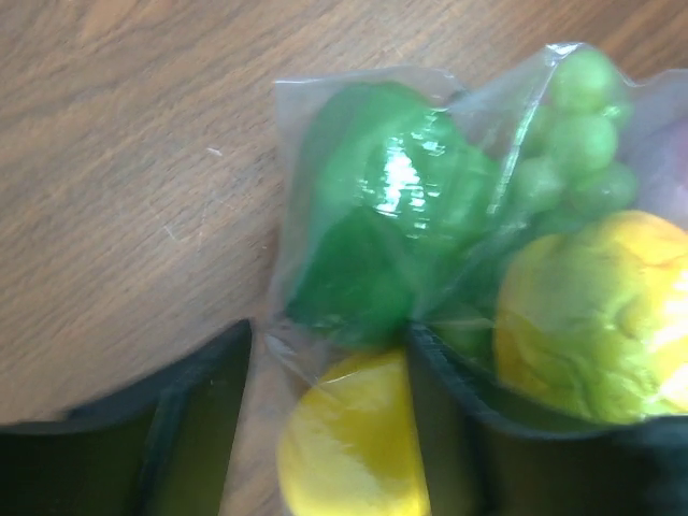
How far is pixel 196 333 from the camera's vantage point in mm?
192

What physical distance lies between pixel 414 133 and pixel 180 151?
104mm

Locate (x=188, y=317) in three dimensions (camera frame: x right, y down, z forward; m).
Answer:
(-0.074, 0.026, 0.191)

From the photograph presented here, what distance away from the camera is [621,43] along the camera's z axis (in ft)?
0.623

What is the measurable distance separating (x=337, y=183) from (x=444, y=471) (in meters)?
0.086

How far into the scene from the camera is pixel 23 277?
0.593 ft

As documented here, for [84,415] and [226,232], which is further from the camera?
[226,232]

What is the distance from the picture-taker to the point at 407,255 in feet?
0.450

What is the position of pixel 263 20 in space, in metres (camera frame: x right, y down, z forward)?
(-0.036, -0.101, 0.174)

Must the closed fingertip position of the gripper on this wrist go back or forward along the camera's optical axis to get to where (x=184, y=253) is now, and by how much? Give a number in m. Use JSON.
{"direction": "forward", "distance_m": 0.038}

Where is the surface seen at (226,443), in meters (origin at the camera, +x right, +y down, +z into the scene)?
(-0.034, 0.050, 0.113)

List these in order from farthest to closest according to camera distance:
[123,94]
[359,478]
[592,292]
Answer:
1. [123,94]
2. [359,478]
3. [592,292]

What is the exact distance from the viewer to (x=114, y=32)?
0.169 m

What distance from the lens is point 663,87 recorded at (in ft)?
0.625

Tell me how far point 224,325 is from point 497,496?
0.154 meters

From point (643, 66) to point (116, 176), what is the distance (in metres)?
0.242

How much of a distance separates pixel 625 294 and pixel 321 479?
113 mm

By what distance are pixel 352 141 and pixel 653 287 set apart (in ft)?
0.308

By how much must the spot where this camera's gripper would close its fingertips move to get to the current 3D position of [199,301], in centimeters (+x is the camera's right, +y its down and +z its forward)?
(-6.1, -0.6, 4.2)

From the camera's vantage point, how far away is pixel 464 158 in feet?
0.463

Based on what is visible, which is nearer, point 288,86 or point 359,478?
point 359,478

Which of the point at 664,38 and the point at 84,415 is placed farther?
the point at 664,38

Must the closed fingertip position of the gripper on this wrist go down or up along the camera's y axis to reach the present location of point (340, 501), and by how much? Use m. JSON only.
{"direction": "down", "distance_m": 0.059}

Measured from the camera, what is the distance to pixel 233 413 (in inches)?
4.81

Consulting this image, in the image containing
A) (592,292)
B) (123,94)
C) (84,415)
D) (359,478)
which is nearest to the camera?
(84,415)

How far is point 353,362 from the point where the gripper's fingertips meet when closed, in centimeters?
1.5

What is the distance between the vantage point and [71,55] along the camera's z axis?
0.554ft
